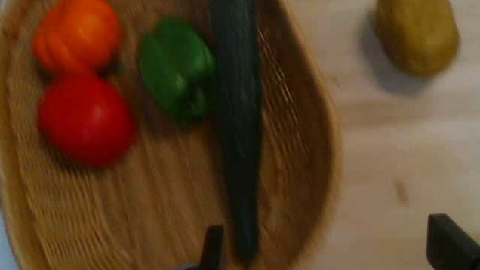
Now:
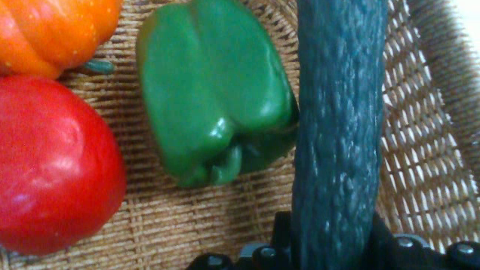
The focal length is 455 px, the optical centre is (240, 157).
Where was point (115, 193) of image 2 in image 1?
[130, 127]
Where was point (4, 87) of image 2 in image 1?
[67, 82]
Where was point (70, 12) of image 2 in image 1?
[93, 39]
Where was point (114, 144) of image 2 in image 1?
[125, 102]
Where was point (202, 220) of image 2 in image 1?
[186, 140]
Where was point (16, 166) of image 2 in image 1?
[76, 115]
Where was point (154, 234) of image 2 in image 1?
[160, 152]
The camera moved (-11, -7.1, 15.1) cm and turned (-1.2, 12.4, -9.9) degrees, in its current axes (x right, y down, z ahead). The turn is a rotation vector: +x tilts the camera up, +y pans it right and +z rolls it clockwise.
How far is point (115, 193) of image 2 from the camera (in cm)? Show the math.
Match in image 1: (130, 127)
Lens distortion: small
Corrected for the turn = (130, 127) rotated by (1.2, -12.4, 9.9) degrees = (27, 86)
Disparity in y = 86 - 193 = -107 px
Pixels from centre = 86 - 157 = -71 px
Depth = (focal length * move down - pixels from centre * move ahead) / disparity = (455 * (-7.1) - (-71) * 15.1) / (-107) = (-3230.5 - (-1072.1)) / (-107) = -2158.4 / (-107) = 20.2 cm
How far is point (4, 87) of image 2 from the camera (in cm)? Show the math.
Match in image 1: (67, 82)
Lens distortion: small
Corrected for the turn = (67, 82) rotated by (1.2, -12.4, 9.9) degrees = (-39, 22)
Disparity in y = 22 - 87 = -65 px
Pixels from centre = 22 - 157 = -135 px
Depth = (focal length * move down - pixels from centre * move ahead) / disparity = (455 * (-7.1) - (-135) * 15.1) / (-65) = (-3230.5 - (-2038.5)) / (-65) = -1192 / (-65) = 18.3 cm
